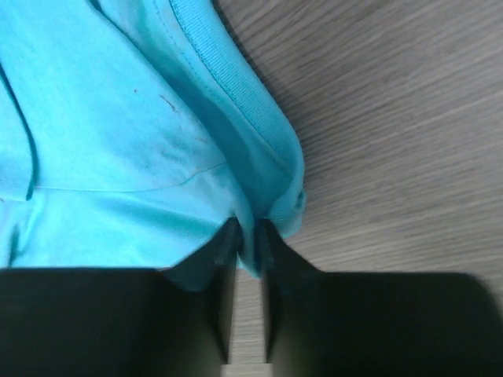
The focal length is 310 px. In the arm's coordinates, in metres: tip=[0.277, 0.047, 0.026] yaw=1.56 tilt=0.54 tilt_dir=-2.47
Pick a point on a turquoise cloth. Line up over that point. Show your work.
Turquoise cloth: pixel (144, 135)
Going straight down, the gripper lands at: (246, 225)
Gap right in the image: about -0.056 m
Gap up in the image: about 0.037 m
Image right, in the arm's axes = (cos(yaw), sin(yaw)) = (cos(1.56), sin(1.56)) = (0.011, 1.000)
Image up, in the arm's axes = (-sin(yaw), cos(yaw)) = (-1.000, 0.011)
Move = gap right * image right + gap up * image up = -0.056 * (0.011, 1.000) + 0.037 * (-1.000, 0.011) = (-0.038, -0.056) m
Target = tip + move = (0.277, 0.047) + (-0.038, -0.056) = (0.239, -0.009) m
Length of the move = sqrt((-0.038)^2 + (-0.056)^2) = 0.068 m
Lined up before the move (within 0.02 m)? 0.068 >= 0.02, so no
